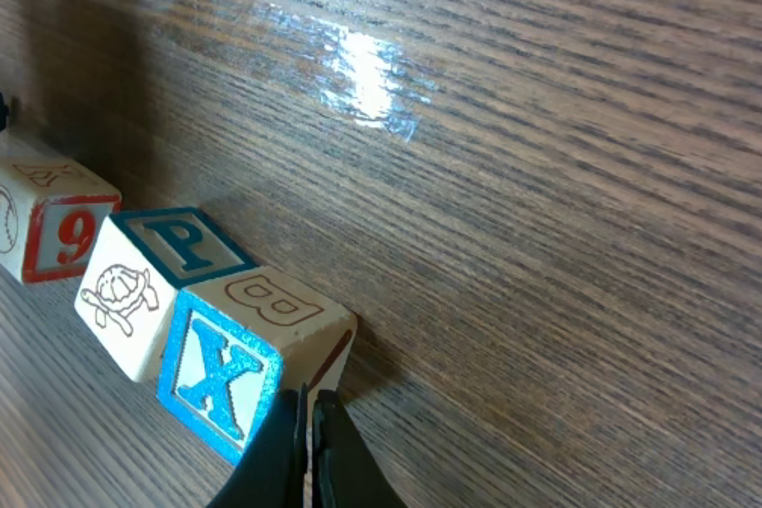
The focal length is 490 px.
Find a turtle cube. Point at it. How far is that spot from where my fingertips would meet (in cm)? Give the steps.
Where the fingertips would meet: pixel (307, 414), depth ≈ 9.5 cm
Turtle cube: pixel (164, 249), depth ≈ 11.5 cm
Forward = object depth − fingertip depth = 11.5 − 9.5 = 2.0 cm
Right of the fingertips ≈ -3.3 cm
Down from the fingertips ≈ -3.1 cm
Total distance = √(forward² + right² + down²) = √(2.0² + (-3.3)² + (-3.1)²) = 4.9 cm
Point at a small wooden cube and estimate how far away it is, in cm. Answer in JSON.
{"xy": [46, 199], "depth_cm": 13.6}
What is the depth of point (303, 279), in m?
0.121
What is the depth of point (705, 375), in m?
0.080
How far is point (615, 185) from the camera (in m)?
0.084
